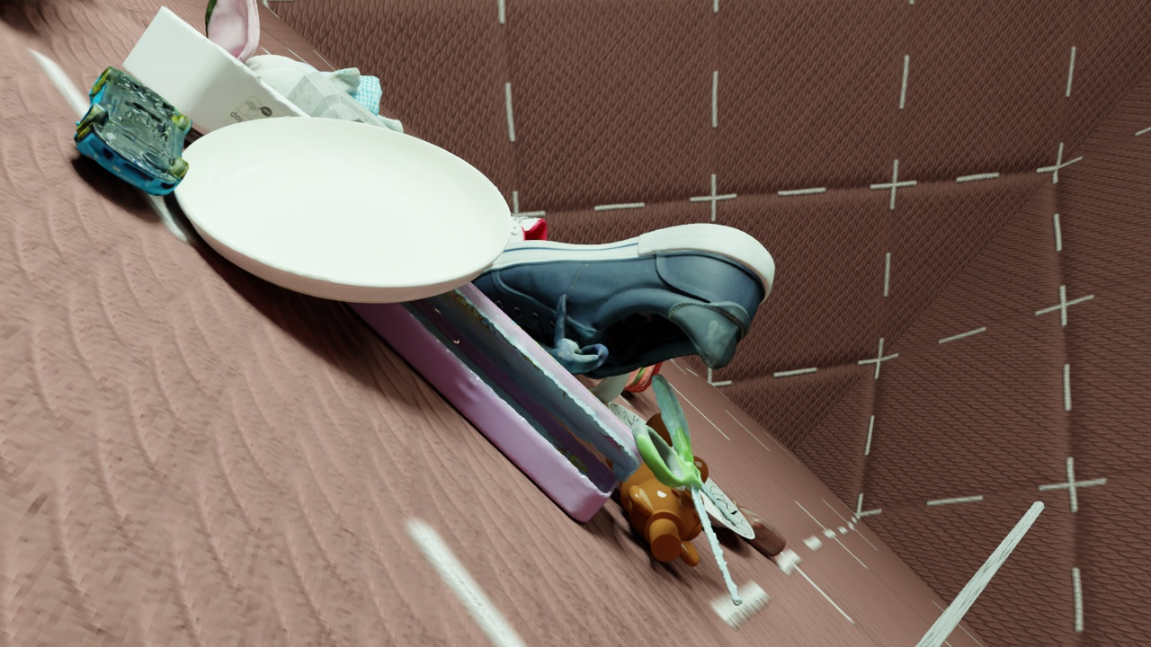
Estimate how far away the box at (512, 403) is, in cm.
52.5
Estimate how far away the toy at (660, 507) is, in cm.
57.2
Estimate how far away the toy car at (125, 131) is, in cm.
41.1
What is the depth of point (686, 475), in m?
0.52
